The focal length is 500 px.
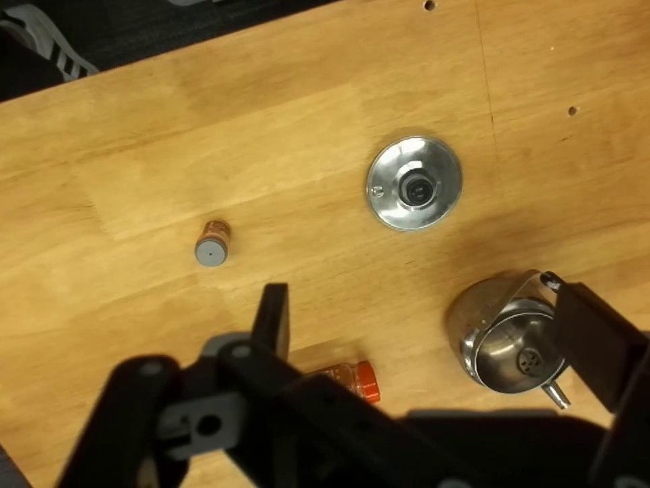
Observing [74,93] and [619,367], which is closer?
[619,367]

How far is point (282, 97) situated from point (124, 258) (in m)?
0.220

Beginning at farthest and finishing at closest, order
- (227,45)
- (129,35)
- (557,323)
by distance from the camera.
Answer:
1. (129,35)
2. (227,45)
3. (557,323)

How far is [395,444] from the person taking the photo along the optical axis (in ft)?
0.254

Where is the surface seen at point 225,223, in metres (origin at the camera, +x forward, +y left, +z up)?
(0.487, 0.097, 0.020)

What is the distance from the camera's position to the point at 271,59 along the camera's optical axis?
17.20 inches

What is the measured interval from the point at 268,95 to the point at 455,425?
398 mm

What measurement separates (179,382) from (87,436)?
0.073ft

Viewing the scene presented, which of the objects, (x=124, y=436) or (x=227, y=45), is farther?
(x=227, y=45)

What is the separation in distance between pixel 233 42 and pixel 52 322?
0.333 m

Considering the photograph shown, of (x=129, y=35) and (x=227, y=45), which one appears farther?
(x=129, y=35)

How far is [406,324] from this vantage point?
550mm

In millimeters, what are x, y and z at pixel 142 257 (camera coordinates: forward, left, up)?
(494, 180, -14)

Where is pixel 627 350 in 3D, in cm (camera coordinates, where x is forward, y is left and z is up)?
(12.3, -7.6, -2.7)

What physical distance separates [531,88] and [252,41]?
0.259m

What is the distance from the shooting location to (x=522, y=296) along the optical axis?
0.485 m

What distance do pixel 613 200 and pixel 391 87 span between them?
26.6 cm

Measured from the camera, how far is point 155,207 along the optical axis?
1.563 ft

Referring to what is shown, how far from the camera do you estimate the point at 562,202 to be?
1.665 feet

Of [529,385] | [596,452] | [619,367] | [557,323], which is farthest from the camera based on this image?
[529,385]

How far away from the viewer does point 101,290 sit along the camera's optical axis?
0.504m

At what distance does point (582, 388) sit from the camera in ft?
2.040

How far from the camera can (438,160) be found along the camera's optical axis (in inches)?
18.66
